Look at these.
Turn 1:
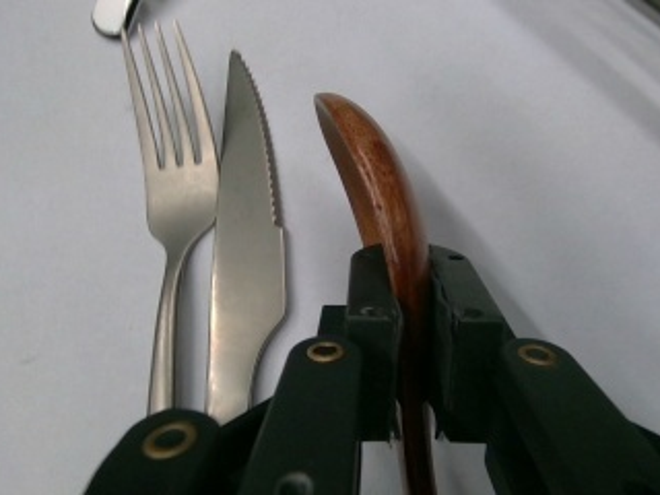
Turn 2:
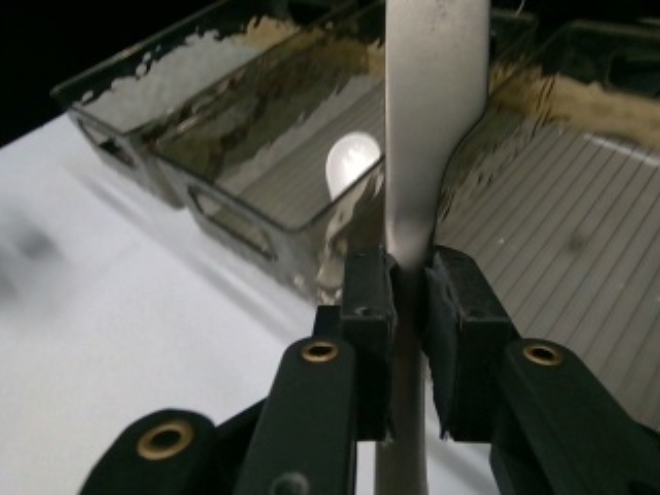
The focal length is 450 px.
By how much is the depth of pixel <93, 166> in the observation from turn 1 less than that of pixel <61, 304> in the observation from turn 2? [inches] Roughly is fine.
8 inches
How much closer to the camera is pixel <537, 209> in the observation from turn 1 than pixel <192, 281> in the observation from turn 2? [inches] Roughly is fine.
8 inches
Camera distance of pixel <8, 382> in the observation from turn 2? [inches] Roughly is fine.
Roughly 12 inches
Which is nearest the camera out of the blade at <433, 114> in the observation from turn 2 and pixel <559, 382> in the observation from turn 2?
Pixel <559, 382> in the observation from turn 2
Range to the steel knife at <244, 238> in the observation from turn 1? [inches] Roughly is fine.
Roughly 5 inches
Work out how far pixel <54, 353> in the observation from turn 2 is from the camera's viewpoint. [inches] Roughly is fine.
Roughly 12 inches
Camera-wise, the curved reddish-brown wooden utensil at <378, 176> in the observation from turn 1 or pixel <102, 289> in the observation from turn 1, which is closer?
The curved reddish-brown wooden utensil at <378, 176> in the observation from turn 1
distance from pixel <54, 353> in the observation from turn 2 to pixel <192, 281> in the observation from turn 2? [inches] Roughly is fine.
Roughly 4 inches
